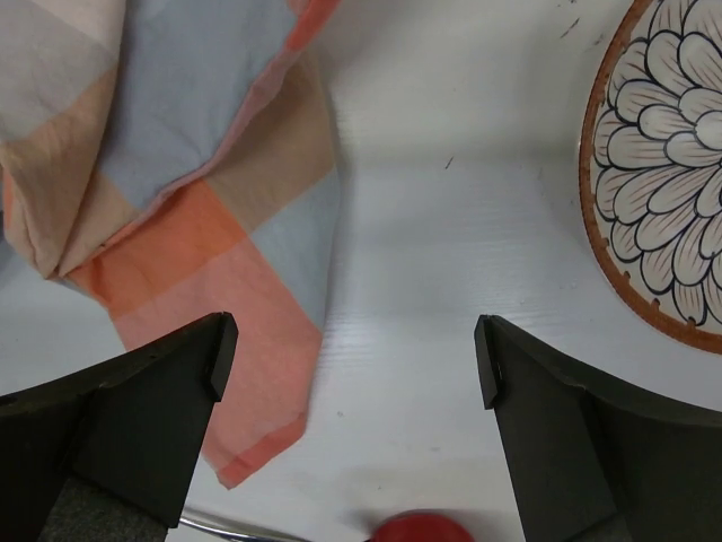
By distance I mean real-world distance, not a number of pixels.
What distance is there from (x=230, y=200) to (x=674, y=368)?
262 millimetres

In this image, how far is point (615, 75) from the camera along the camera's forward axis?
0.183 metres

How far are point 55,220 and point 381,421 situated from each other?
0.651 ft

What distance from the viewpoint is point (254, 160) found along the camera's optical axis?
20.2 centimetres

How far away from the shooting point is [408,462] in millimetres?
281

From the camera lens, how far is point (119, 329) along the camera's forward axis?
9.26 inches

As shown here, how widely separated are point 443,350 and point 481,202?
0.085m

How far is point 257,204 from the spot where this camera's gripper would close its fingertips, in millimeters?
88

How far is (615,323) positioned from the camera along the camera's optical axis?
0.807 ft

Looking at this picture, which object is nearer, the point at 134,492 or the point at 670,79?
the point at 134,492

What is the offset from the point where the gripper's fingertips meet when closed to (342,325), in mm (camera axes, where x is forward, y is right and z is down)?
(95, -10, 13)

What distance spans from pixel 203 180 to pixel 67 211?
0.055 meters

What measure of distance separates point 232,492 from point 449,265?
8.23 inches

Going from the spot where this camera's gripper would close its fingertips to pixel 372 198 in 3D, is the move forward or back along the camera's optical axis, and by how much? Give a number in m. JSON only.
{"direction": "forward", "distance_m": 0.071}

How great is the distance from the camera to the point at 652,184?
0.701ft

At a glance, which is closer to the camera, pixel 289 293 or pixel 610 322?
pixel 289 293

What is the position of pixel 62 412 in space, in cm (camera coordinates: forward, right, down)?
(7.2, -5.1, 2.4)

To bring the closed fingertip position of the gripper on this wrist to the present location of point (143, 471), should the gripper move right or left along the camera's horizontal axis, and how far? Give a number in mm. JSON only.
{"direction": "left", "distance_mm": 44}

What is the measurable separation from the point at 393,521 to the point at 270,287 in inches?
7.46

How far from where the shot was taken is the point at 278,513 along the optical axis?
296mm

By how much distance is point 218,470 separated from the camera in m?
0.258

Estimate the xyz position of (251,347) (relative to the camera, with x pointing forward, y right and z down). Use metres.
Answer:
(0.232, -0.063, 0.042)

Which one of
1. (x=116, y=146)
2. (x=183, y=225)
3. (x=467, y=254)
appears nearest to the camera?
(x=116, y=146)

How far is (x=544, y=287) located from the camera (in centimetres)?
23.6

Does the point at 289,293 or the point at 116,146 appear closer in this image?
the point at 116,146

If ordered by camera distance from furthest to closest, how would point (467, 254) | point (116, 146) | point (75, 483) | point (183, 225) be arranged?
point (467, 254) > point (183, 225) > point (116, 146) > point (75, 483)

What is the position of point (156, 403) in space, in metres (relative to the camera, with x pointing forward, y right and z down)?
(0.102, -0.050, 0.032)
